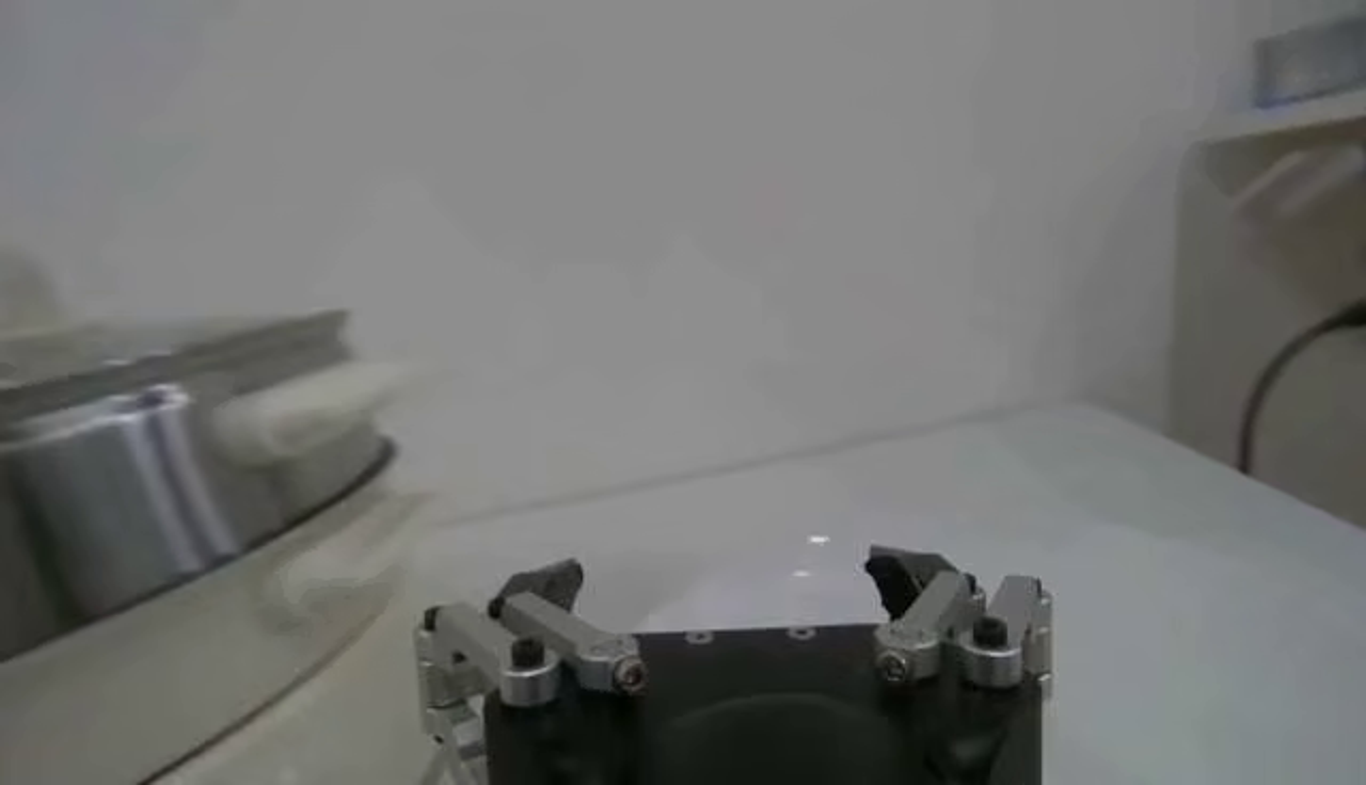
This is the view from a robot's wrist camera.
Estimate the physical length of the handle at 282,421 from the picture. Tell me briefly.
Around 0.076 m, longest side.
